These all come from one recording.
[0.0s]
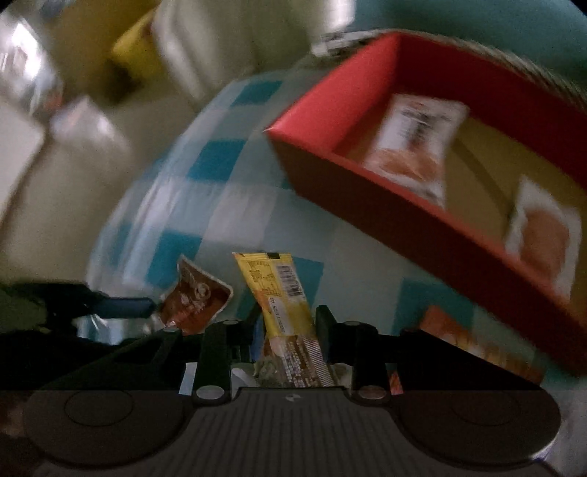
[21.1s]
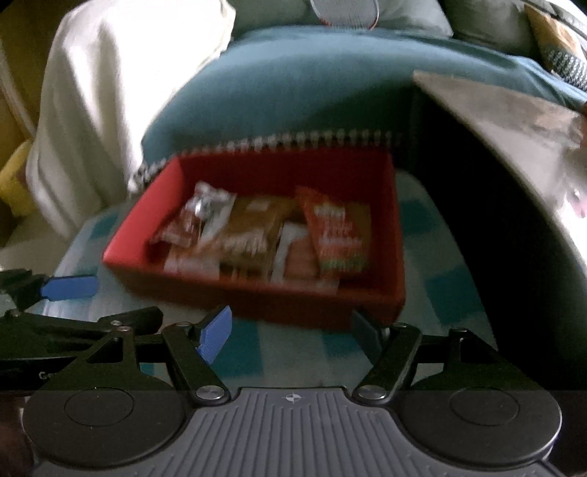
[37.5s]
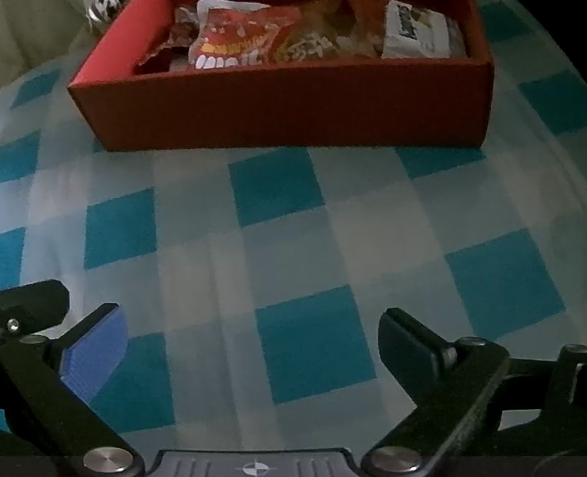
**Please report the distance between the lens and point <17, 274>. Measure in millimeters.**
The depth is 311 mm.

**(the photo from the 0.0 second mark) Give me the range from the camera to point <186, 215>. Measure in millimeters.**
It's 246 mm away.

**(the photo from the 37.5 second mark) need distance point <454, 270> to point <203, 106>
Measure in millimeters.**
My estimate is 187 mm.

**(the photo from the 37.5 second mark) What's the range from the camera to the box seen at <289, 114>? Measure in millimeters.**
Roughly 304 mm.

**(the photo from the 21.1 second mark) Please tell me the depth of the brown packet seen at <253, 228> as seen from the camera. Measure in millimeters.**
The camera is 284 mm from the brown packet seen at <253, 228>.

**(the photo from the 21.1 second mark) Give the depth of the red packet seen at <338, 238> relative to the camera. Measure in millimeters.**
That's 272 mm.

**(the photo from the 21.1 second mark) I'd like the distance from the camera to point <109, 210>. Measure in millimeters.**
The camera is 398 mm from point <109, 210>.

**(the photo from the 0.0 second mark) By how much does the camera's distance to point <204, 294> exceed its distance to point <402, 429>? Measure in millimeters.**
I'd say 163 mm.

